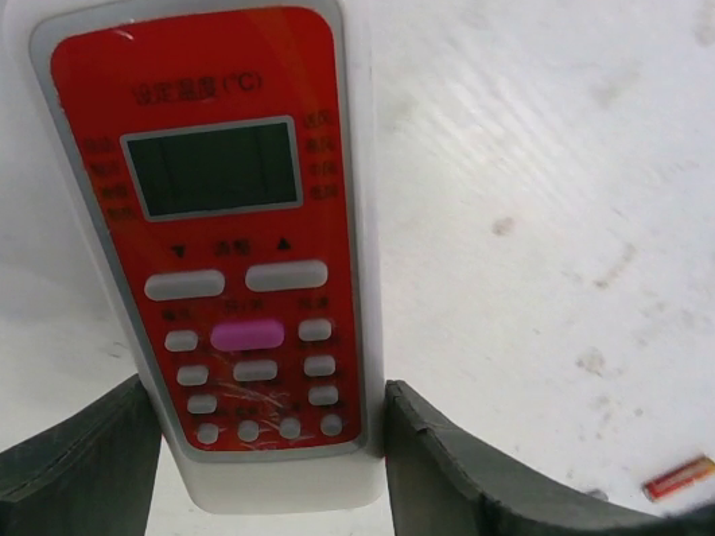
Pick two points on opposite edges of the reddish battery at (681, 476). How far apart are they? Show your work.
True size: about 4.5 cm
Endpoints: (645, 493), (713, 462)
Size in pixels = sqrt((713 - 645)^2 + (493 - 462)^2) = 75 px
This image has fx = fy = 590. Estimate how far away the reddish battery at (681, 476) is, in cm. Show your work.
Distance from the camera = focal length * true size / size in pixels = 590 * 4.5 / 75 = 35.4 cm
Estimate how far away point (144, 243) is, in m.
0.101
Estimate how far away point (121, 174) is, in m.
0.093
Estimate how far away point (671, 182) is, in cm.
19.6
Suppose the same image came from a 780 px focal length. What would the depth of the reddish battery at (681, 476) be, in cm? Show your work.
Distance from the camera = focal length * true size / size in pixels = 780 * 4.5 / 75 = 46.8 cm
